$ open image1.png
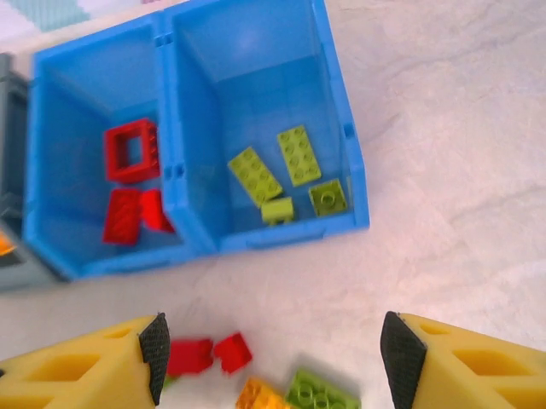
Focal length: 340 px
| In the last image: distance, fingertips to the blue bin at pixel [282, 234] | 8.5 in |
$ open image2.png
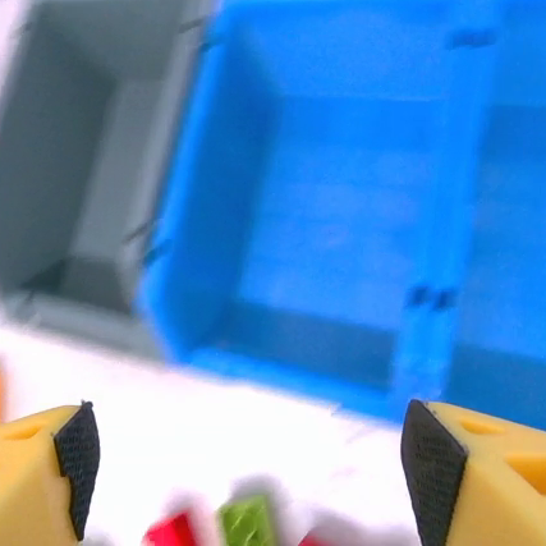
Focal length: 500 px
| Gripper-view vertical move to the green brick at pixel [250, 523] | Down |
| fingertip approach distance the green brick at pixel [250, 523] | 5.5 in |
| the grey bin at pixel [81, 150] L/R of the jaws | Left |
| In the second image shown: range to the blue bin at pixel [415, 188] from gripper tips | 11.7 in |
